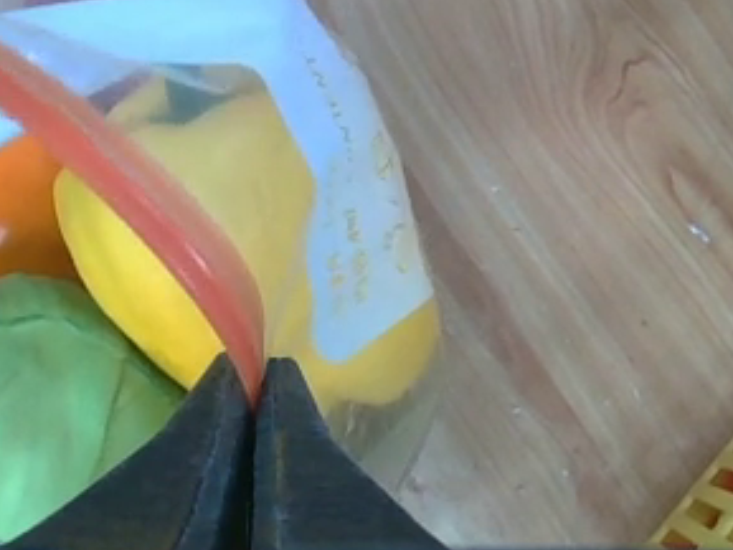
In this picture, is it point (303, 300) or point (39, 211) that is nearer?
point (303, 300)

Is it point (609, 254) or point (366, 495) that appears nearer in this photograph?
point (366, 495)

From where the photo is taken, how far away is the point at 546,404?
38.1 centimetres

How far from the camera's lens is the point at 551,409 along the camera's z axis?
38.1 cm

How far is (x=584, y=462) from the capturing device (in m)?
0.380

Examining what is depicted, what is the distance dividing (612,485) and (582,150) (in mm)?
128

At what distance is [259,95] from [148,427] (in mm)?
71

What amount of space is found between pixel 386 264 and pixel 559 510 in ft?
0.698

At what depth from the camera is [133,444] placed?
195 mm

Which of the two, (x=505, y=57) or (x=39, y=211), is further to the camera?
(x=505, y=57)

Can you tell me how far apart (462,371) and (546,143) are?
94 millimetres

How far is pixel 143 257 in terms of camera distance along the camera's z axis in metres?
0.189

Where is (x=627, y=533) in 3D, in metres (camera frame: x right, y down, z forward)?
(0.098, 0.097, 0.380)

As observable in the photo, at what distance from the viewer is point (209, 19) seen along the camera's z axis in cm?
17.3

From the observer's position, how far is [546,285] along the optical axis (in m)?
0.384

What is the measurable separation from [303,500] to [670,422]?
319 mm

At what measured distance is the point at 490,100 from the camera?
38.7cm

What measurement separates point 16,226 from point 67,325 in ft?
0.095

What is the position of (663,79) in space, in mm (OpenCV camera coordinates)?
(116, -77, 392)

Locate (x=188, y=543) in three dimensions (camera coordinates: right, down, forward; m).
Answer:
(-0.014, 0.022, 0.079)

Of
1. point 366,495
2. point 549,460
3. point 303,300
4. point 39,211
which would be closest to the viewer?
point 366,495

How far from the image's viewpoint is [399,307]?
201mm

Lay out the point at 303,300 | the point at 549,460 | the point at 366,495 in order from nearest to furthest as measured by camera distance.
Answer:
the point at 366,495 < the point at 303,300 < the point at 549,460
